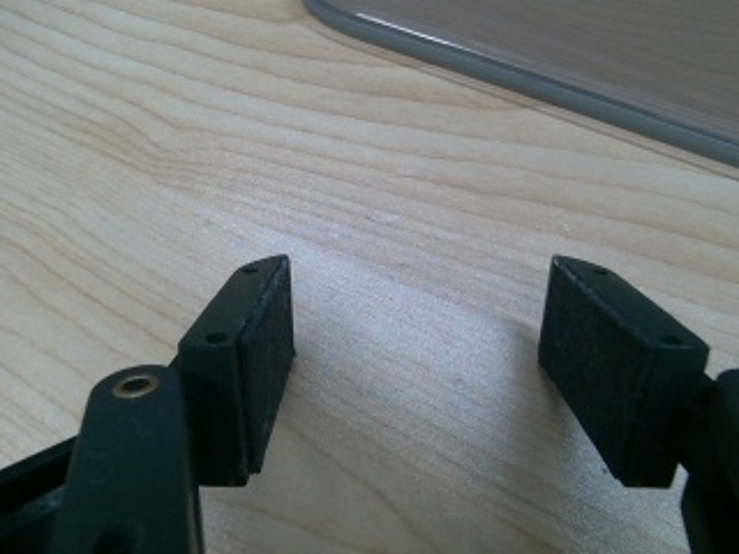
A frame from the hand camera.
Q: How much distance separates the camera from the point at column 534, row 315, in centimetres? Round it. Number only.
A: 11
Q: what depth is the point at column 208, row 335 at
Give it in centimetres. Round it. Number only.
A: 7
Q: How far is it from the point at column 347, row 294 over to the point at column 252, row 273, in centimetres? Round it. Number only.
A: 3
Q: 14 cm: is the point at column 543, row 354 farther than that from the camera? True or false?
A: False
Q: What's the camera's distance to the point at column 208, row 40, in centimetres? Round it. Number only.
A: 16
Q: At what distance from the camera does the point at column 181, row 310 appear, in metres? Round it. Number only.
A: 0.11
